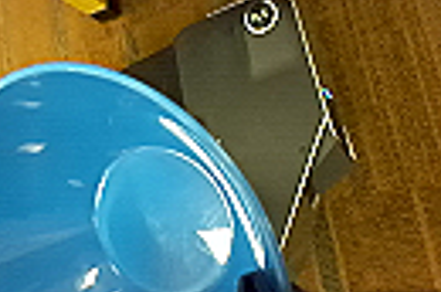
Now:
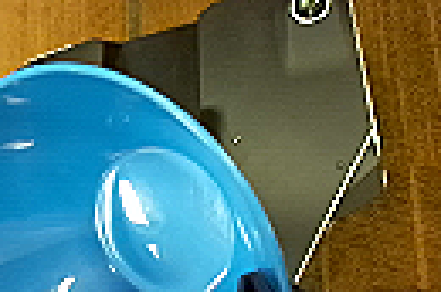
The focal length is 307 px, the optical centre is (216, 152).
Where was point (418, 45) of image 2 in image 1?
[402, 69]
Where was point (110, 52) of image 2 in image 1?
hidden
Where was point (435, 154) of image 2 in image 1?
[432, 169]
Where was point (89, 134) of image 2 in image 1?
moved
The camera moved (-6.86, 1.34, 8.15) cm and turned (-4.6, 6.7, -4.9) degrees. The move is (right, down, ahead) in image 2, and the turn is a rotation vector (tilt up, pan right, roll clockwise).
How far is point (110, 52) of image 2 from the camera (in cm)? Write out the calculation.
Match in image 1: hidden, so can't triangulate
Estimated depth ≈ 58.7 cm
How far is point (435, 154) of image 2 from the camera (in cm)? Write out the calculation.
Match in image 1: (432, 169)
Lens distortion: small
Without the rotation = (432, 169) rotated by (4.6, -6.7, 4.9) degrees = (381, 160)
Shift in x = 381 - 435 = -54 px
Pixels from centre = 381 - 216 = 165 px
Depth = (focal length * move right - pixels from centre * move ahead) / shift = (307 * (-6.86) - 165 * 8.15) / (-54) = (-2106.02 - 1344.75) / (-54) = -3450.77 / (-54) = 63.9 cm
